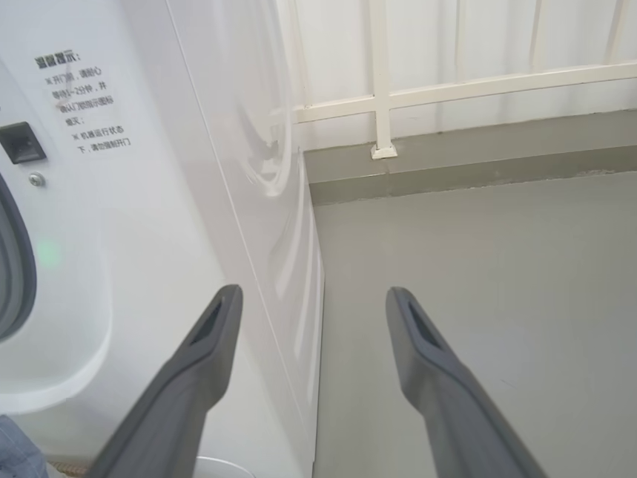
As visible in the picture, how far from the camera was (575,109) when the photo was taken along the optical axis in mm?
971

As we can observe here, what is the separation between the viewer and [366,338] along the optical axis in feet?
1.983

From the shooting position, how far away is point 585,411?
44.9cm

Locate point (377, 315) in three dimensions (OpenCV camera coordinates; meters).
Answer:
(0.105, 0.133, 0.641)

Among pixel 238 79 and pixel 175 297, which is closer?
pixel 175 297

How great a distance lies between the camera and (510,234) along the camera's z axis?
750 millimetres

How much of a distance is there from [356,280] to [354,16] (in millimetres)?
582

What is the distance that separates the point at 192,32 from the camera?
7.74 inches

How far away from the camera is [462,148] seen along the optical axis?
0.956 meters

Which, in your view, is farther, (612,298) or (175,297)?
(612,298)

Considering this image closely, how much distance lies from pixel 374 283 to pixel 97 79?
0.609 metres

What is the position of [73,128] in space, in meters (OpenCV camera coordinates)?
(-0.116, -0.052, 0.164)

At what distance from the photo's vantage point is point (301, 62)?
849 millimetres

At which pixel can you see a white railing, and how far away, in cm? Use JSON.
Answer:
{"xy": [495, 82], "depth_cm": 85.7}

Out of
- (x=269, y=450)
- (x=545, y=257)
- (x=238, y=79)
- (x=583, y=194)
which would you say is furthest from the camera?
(x=583, y=194)

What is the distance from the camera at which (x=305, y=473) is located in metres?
0.384

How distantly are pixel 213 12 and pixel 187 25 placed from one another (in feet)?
0.174

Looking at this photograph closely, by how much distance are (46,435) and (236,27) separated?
0.430m
